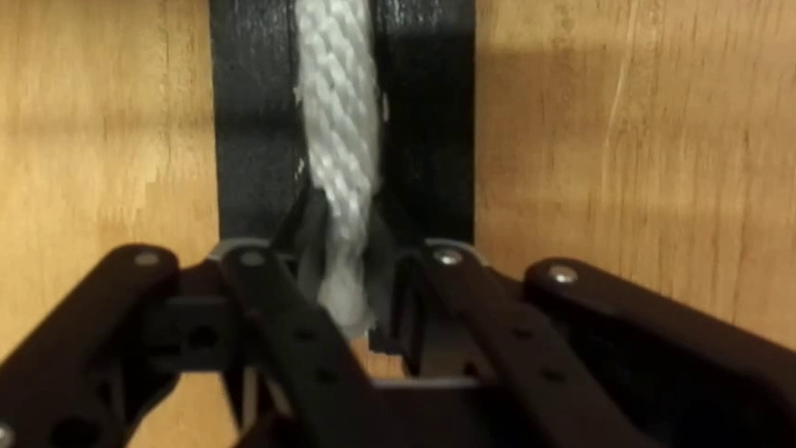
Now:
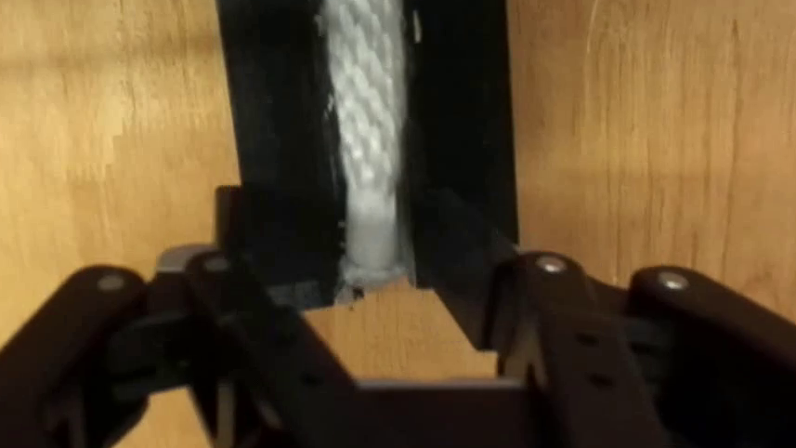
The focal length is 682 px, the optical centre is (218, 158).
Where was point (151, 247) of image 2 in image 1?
hidden
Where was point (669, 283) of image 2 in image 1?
on the gripper
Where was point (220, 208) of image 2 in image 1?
moved
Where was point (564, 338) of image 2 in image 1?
on the gripper
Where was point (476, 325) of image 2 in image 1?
on the gripper
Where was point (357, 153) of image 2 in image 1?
moved
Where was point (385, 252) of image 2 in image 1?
moved
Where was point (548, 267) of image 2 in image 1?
on the gripper
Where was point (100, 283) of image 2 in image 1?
on the gripper
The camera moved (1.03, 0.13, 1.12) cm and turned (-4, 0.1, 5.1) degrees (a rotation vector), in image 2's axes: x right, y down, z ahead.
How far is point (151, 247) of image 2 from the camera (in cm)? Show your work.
Match in image 1: hidden, so can't triangulate
Estimated depth ≈ 25.5 cm
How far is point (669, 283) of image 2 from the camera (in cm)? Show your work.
Match in image 1: it moves with the camera, so can't triangulate
Estimated depth ≈ 11.7 cm
